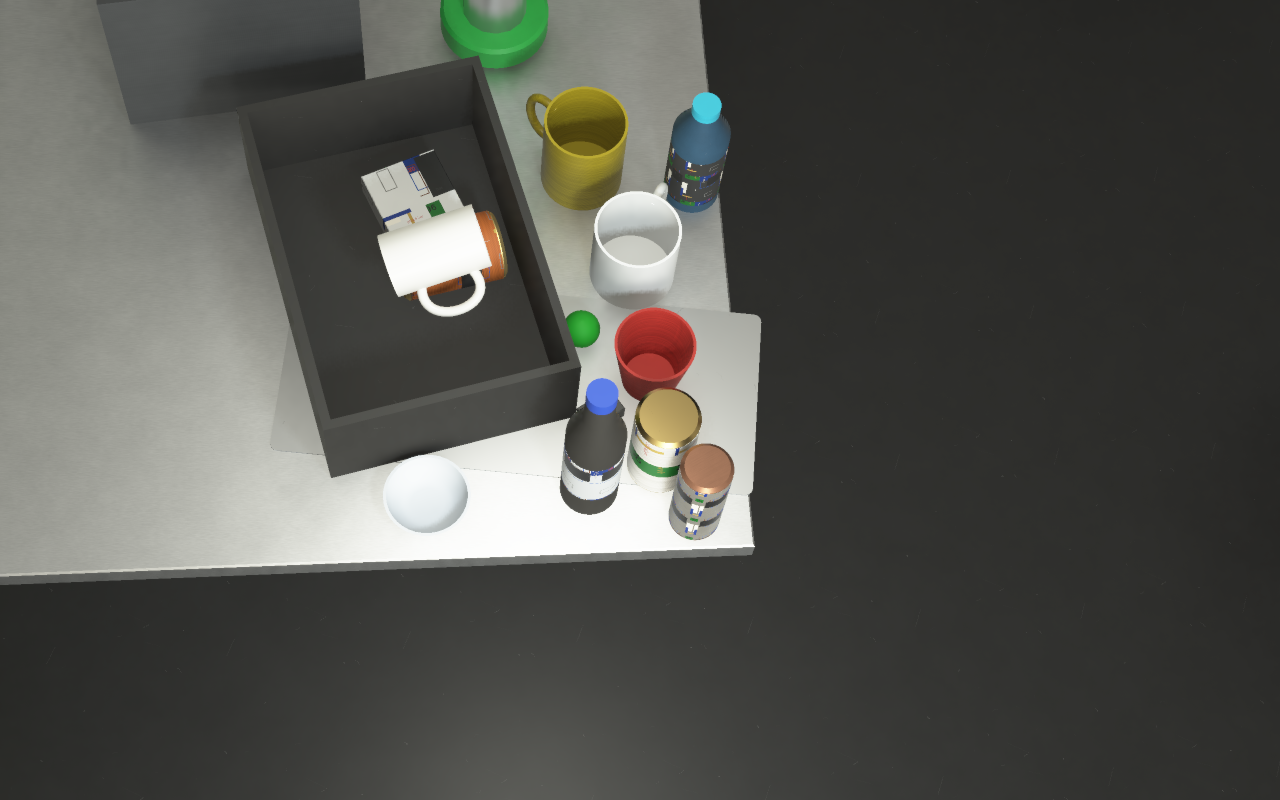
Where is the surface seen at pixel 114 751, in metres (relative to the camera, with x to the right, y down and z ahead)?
(-0.668, 0.447, 2.538)

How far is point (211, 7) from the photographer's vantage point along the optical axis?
6.666 feet

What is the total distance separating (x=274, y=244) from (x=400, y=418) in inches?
8.86

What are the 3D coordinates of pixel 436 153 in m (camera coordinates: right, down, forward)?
(-0.224, -0.272, 2.199)

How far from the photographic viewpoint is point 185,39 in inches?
81.55

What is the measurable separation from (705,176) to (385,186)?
13.52 inches

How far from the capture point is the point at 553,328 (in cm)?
202.2

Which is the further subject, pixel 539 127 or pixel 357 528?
pixel 539 127

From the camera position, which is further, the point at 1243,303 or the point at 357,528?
the point at 1243,303

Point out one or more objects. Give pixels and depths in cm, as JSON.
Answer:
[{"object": "cup", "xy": [653, 350], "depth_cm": 211.1}, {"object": "box", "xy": [410, 191], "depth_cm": 214.2}]

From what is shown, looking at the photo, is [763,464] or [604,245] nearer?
[604,245]

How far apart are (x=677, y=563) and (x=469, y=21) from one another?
83.3 cm

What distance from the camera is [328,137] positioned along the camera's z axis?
2154 mm

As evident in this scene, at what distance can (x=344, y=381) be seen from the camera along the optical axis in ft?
6.809

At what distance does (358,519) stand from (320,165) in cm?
41.6

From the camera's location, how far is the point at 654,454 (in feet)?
6.448

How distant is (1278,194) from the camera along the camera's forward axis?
3.030 metres

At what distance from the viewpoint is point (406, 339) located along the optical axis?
6.894 ft
